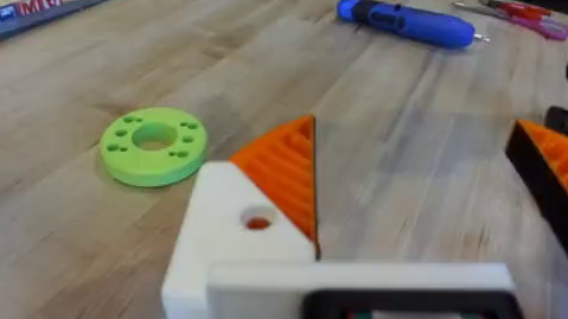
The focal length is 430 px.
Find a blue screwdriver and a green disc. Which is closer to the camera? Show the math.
Blue screwdriver: at (442, 30), depth ≈ 62.1 cm
Green disc: at (153, 142), depth ≈ 39.9 cm
Comparison: 39.9 < 62.1
Closer to the camera: green disc
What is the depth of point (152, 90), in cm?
46.8
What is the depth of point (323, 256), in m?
0.329
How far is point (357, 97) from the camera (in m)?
0.508
